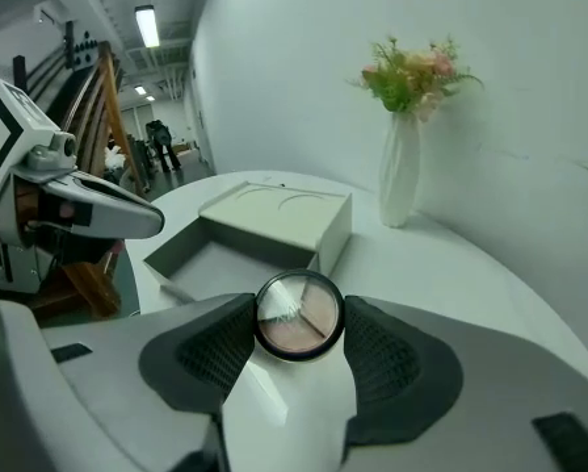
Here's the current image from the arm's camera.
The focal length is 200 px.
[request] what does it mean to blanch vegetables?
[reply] boil them briefly, then cool in ice water
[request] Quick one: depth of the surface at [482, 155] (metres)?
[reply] 0.233 m
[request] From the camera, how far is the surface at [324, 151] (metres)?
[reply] 0.589 m
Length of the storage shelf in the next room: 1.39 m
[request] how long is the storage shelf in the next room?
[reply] 1.39 m
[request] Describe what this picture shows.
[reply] A gripper's two dark finger pads hold a small round item with a dark rim over a white table, with an open box, a white vase of flowers and another robot arm at the left.
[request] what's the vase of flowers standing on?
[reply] the white table
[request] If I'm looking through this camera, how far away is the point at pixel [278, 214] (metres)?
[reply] 0.314 m
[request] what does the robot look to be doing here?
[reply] holding a small round item near an open box, maybe to put it in
